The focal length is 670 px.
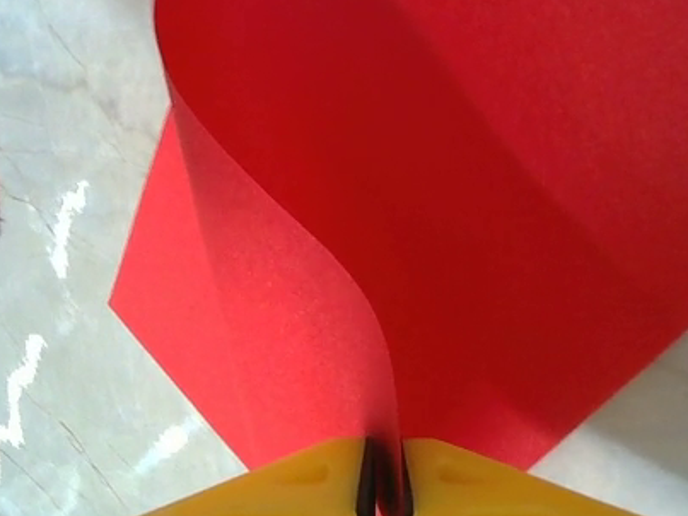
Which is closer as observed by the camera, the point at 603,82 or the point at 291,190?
the point at 603,82

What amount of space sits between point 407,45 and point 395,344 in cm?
4.9

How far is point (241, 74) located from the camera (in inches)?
4.70

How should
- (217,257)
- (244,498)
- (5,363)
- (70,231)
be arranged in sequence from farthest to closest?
1. (5,363)
2. (70,231)
3. (217,257)
4. (244,498)

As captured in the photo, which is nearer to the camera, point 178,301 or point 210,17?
point 210,17

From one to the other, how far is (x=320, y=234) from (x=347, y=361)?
2.4 centimetres

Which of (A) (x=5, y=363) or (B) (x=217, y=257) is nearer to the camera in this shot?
(B) (x=217, y=257)

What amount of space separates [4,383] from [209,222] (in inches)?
5.35

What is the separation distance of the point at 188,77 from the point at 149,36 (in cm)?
1.4

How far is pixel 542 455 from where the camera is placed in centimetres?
10.4

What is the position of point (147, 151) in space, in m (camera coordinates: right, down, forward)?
(-0.042, -0.023, 0.144)

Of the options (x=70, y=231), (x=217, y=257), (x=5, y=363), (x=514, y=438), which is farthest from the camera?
(x=5, y=363)

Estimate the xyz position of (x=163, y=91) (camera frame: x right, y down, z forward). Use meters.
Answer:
(-0.036, -0.034, 0.135)

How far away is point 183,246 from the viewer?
14.6 cm

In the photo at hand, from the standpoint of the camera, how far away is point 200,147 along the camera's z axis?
5.23 inches

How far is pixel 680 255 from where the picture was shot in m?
0.082

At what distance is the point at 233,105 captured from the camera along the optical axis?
0.123 meters

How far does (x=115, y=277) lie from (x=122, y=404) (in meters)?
0.039

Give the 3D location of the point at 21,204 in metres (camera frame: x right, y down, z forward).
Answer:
(-0.089, -0.015, 0.187)

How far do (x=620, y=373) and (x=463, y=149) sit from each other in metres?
0.038

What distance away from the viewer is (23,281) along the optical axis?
0.200 metres

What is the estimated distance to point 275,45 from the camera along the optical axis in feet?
0.369

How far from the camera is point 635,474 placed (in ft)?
0.316
